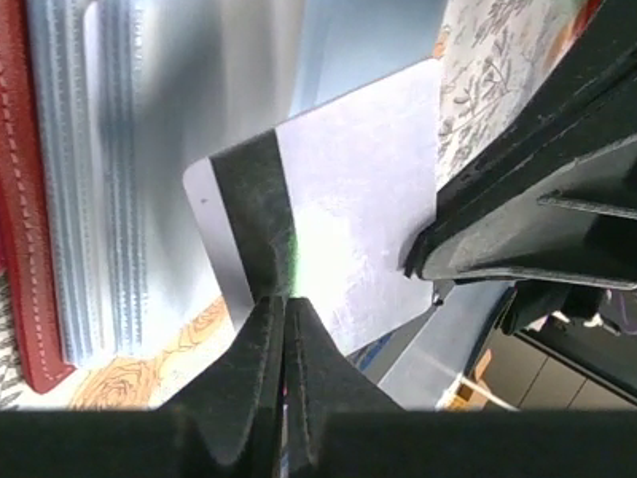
Point to a grey credit card. (360, 193)
